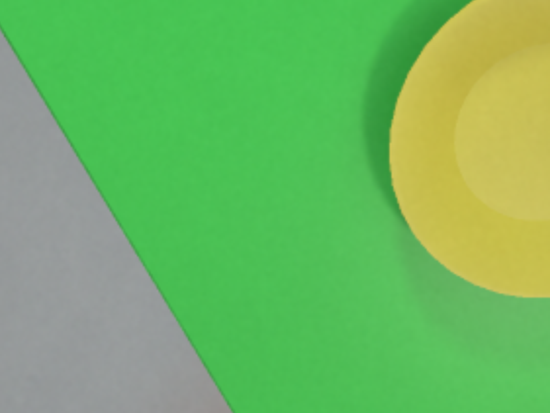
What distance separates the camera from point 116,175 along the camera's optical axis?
381mm

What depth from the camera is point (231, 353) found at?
0.411m

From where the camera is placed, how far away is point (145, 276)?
3.537 feet

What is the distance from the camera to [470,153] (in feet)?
1.247

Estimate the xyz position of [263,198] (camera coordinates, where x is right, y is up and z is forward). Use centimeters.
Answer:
(-0.6, 0.4, 38.7)

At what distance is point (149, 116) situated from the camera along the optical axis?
37.3 centimetres

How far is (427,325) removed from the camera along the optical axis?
410mm

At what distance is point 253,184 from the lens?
0.385 m

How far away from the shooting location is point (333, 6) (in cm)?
36.2

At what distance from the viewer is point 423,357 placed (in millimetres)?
415
